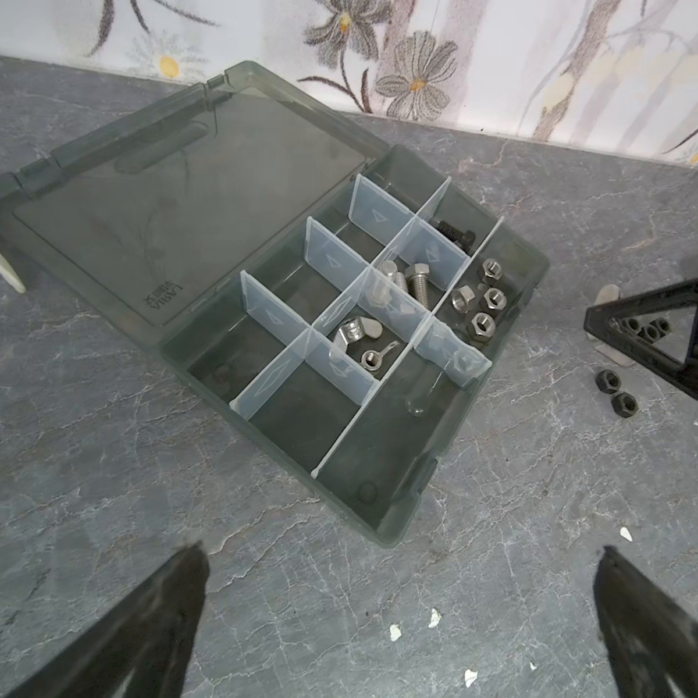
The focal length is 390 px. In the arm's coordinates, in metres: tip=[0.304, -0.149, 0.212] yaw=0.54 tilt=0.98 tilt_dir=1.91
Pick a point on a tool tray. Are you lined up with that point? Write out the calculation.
Tool tray: pixel (221, 216)
Where the gripper would land if lowered vertically: (308, 567)
Offset right in the image: about -0.106 m
Offset up in the image: about 0.267 m
Image right, in the arm's axes = (cos(yaw), sin(yaw)) = (cos(0.54), sin(0.54)) = (0.858, 0.514)
Image up, in the arm's axes = (-sin(yaw), cos(yaw)) = (-0.514, 0.858)
Move = offset right * image right + offset up * image up = -0.106 * (0.858, 0.514) + 0.267 * (-0.514, 0.858) = (-0.228, 0.175) m
New position = tip + move = (0.304, -0.149) + (-0.228, 0.175) = (0.076, 0.026) m
Distance to move = sqrt((-0.228)^2 + 0.175^2) = 0.287 m
Lined up (within 0.02 m)? 0.287 >= 0.02, so no
